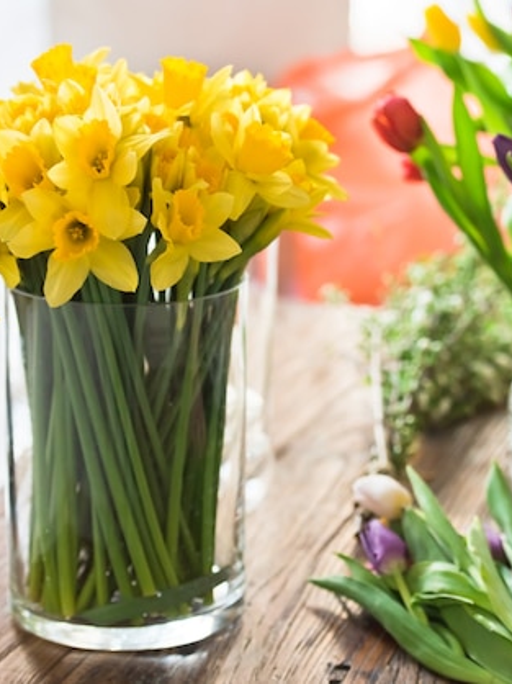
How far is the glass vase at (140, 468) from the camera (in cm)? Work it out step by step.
Endpoints: (124, 304), (124, 650)
Real size ≈ 21.9 cm
Size in pixels = 650 − 304 = 346 px
Focal length ≈ 1360 px
Depth = focal length × real size ÷ size in pixels = 1360 × 21.9 ÷ 346 = 86.1 cm
